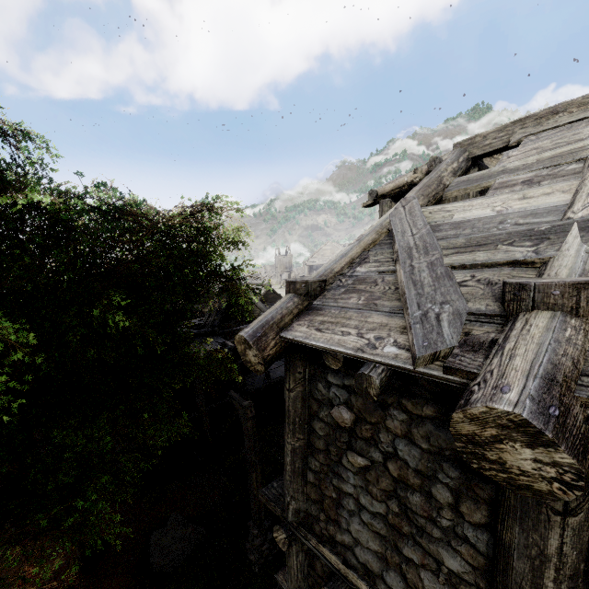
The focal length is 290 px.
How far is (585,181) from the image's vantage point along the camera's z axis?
117 inches

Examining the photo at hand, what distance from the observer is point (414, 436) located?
2.75m

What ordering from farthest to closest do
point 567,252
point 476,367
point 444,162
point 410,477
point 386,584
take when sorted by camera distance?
point 444,162 → point 386,584 → point 410,477 → point 567,252 → point 476,367

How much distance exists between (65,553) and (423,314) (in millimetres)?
15280

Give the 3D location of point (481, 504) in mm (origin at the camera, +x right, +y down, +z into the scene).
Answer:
(1482, 1664, 2330)

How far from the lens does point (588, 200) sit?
8.59 ft

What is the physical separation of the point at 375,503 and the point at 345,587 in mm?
1127

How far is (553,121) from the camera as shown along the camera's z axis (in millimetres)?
5090

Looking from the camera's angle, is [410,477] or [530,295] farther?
[410,477]

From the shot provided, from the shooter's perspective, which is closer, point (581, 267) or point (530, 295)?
point (530, 295)

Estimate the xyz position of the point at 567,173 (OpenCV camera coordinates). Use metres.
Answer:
(3.23, -1.43, 3.49)

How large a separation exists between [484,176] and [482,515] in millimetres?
4518

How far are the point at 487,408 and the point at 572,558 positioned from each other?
144 centimetres

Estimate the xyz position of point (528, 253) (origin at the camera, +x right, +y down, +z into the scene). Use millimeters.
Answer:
(1901, -332, 2391)

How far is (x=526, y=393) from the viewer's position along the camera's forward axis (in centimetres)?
140

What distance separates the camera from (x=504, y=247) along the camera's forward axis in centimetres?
263

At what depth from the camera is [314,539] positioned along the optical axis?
3791 millimetres

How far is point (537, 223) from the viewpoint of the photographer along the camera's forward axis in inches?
113

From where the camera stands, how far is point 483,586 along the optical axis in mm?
2355

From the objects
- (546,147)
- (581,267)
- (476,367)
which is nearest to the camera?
(476,367)

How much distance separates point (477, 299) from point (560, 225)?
41.9 inches

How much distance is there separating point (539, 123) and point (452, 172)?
1560 mm

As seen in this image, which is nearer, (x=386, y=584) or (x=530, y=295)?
(x=530, y=295)
